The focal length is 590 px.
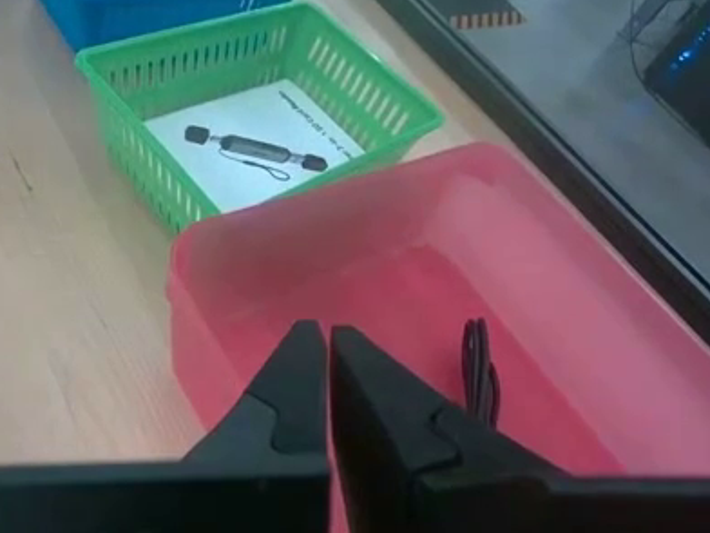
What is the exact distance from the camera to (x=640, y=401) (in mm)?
287

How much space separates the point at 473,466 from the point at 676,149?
2.613 meters

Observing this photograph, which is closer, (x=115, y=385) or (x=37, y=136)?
(x=115, y=385)

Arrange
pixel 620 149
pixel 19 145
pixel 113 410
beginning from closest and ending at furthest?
1. pixel 113 410
2. pixel 19 145
3. pixel 620 149

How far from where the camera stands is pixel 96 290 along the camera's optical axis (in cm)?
24.3

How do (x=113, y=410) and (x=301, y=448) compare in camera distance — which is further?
(x=113, y=410)

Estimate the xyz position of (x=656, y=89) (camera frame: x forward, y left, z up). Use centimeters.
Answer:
(258.4, -122.9, 72.8)

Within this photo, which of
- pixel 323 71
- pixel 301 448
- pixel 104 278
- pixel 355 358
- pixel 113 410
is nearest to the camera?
pixel 301 448

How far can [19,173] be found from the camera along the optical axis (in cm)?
26.3

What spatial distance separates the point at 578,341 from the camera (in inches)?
11.75

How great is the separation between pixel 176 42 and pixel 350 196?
0.400 ft

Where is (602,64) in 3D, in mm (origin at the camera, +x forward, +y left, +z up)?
(2597, -1022, 845)

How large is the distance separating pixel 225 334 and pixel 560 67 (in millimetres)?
2497

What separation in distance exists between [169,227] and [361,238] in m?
0.092

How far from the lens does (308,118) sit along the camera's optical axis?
0.340 meters

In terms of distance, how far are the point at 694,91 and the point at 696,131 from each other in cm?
15.3

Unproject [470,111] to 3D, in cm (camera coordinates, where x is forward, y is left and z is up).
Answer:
(43.4, -8.1, 11.1)

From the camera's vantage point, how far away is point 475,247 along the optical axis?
319 mm

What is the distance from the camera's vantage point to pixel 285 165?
0.310m

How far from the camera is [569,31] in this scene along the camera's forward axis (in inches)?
105.69

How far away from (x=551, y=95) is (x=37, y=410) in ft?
7.716

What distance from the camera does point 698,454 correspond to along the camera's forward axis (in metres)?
0.276

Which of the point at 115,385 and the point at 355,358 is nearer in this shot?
the point at 355,358
